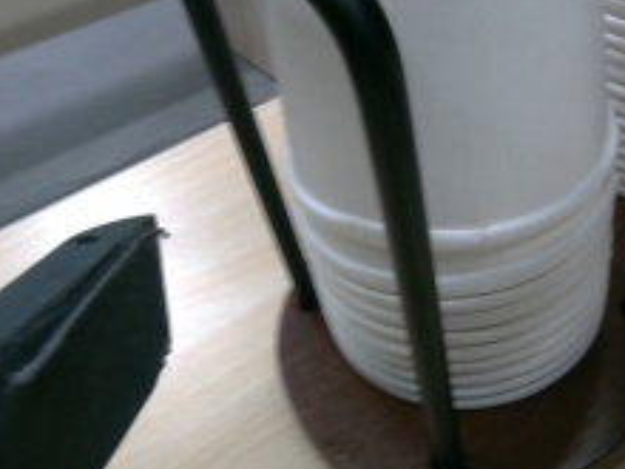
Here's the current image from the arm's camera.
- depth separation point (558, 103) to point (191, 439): 0.07 m.
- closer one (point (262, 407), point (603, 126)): Point (603, 126).
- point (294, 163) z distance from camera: 0.13 m.
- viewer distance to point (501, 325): 0.12 m.
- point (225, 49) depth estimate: 0.13 m.
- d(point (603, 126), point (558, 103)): 0.02 m.
